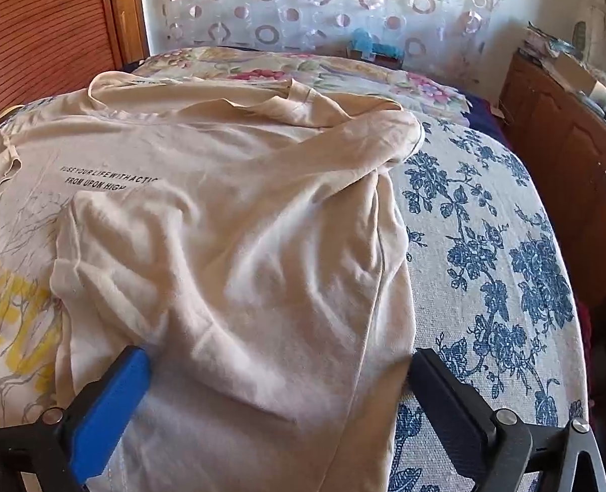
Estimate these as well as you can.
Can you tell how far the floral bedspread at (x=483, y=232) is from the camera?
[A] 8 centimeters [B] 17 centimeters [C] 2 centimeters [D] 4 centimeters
[B]
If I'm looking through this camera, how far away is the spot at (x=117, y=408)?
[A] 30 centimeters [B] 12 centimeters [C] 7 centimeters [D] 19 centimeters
[C]
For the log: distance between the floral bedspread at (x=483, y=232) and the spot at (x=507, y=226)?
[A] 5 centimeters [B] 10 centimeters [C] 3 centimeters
[C]
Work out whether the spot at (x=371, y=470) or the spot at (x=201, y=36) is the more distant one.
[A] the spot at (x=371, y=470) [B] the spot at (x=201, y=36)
[B]
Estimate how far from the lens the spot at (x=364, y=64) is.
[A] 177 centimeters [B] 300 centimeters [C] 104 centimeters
[C]
